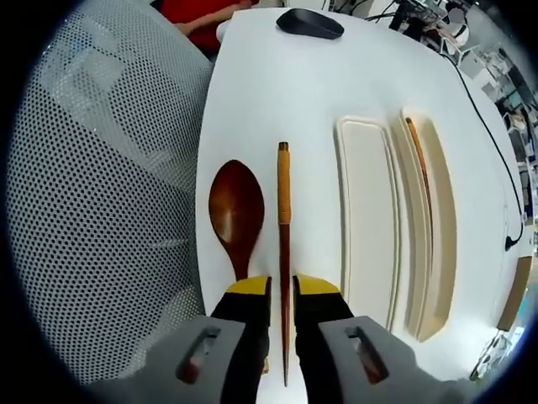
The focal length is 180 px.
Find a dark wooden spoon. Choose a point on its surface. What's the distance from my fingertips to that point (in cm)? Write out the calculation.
Where the fingertips would meet: at (292, 269), depth: about 12.8 cm
Dark wooden spoon: at (236, 197), depth: about 12.0 cm
Forward = object depth - fingertip depth = 12.0 - 12.8 = -0.8 cm
Right of the fingertips: about -3.9 cm
Down from the fingertips: about -5.5 cm
Total distance = sqrt(forward^2 + right^2 + down^2) = sqrt((-0.8)^2 + (-3.9)^2 + (-5.5)^2) = 6.8 cm
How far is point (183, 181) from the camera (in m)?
0.146
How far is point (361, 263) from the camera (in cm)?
12.6
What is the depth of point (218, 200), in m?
0.120
